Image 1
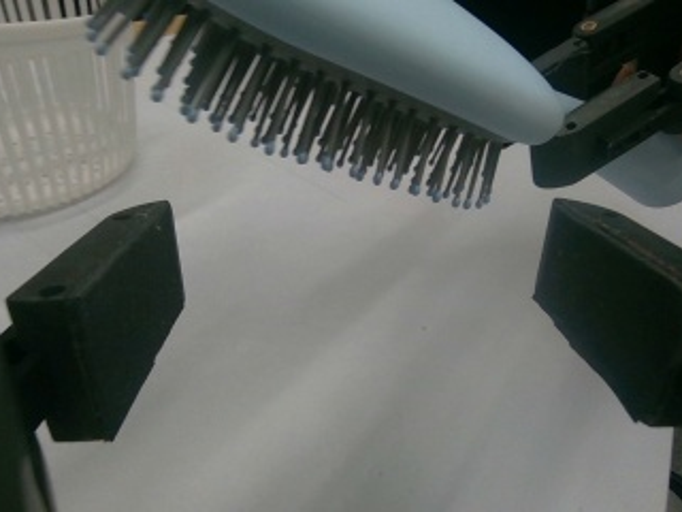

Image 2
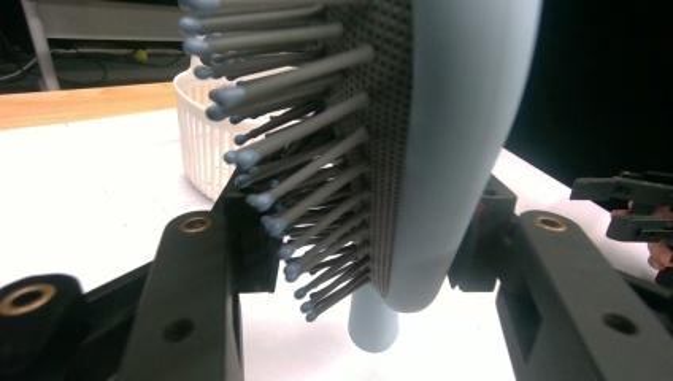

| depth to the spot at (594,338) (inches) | 2 |
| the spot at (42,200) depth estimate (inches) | 10 |
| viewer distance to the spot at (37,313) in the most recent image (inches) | 2 |
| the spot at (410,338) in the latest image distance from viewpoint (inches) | 10 |
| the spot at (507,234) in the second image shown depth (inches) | 3 |
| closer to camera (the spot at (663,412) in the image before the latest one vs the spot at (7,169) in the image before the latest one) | spot at (663,412) in the image before the latest one |
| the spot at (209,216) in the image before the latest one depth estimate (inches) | 11 |
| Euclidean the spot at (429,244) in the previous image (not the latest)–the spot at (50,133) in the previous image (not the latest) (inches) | 8 |
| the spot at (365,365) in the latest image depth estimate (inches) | 9 |
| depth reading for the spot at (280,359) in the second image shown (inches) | 9 |
